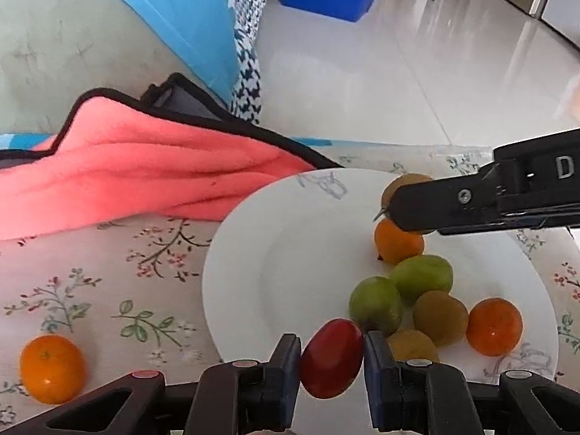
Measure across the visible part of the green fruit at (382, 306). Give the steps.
True size ≈ 2.7 cm
Edges: (349, 306), (402, 306)
Apparent size = 402 - 349 = 53 px
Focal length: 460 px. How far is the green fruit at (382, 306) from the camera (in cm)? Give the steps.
Distance from the camera = focal length * true size / apparent size = 460 * 2.7 / 53 = 23.4 cm
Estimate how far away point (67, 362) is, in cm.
17.4
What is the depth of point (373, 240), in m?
0.288
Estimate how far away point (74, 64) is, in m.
0.299
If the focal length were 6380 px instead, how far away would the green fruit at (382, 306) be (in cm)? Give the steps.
Distance from the camera = focal length * true size / apparent size = 6380 * 2.7 / 53 = 325.0 cm
